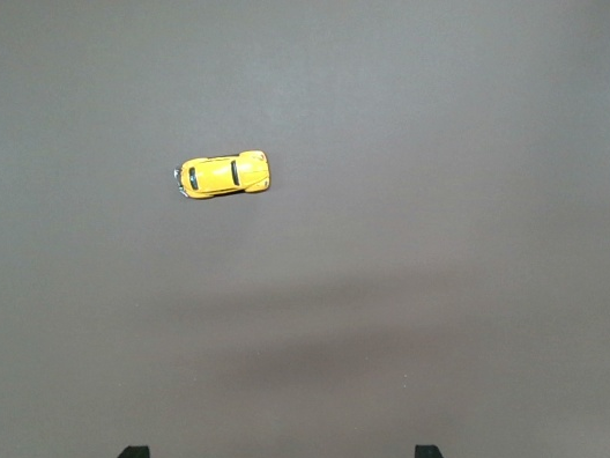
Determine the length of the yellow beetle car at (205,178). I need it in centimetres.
About 11.2 centimetres.
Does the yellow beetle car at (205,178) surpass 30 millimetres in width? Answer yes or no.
yes
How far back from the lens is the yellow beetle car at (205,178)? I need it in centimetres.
Depth: 52.3 centimetres.
